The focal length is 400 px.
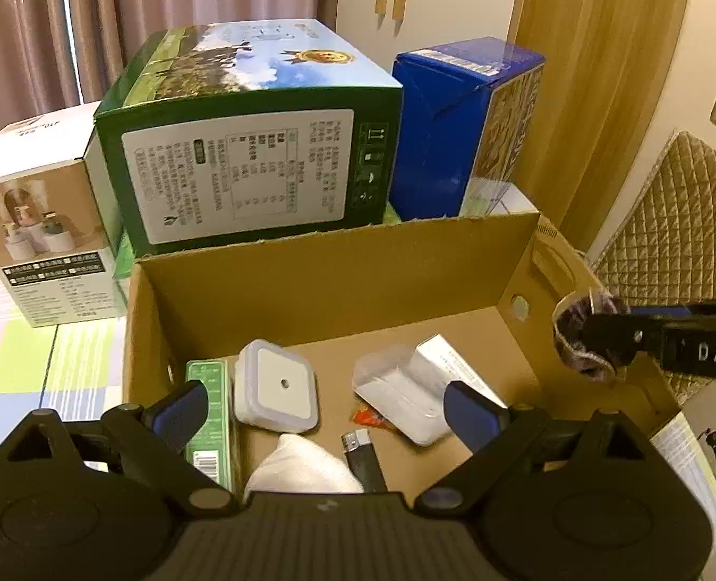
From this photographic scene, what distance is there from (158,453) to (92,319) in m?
0.35

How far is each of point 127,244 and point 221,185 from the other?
0.350 feet

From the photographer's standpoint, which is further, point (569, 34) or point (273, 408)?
point (569, 34)

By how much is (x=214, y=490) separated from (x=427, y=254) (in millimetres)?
273

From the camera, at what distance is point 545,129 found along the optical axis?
598mm

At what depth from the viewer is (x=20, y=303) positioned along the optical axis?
0.943 ft

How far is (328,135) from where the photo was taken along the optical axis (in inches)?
9.65

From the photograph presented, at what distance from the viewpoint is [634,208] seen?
2.384 ft

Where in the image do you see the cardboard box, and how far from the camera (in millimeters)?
(338, 266), 291 millimeters

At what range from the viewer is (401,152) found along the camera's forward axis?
13.72 inches

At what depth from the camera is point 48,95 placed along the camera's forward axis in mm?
838

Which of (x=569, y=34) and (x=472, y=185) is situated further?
(x=569, y=34)

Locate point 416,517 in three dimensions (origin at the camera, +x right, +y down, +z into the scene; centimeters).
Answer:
(1.0, 3.7, 5.7)

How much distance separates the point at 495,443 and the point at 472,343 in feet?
1.02

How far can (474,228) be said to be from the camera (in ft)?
1.01

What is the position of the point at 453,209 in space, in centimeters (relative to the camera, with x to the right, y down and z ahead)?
(9.0, -7.6, 36.1)

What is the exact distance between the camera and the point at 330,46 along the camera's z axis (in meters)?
0.29

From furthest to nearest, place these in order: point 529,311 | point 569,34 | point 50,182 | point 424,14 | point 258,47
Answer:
1. point 424,14
2. point 569,34
3. point 529,311
4. point 258,47
5. point 50,182
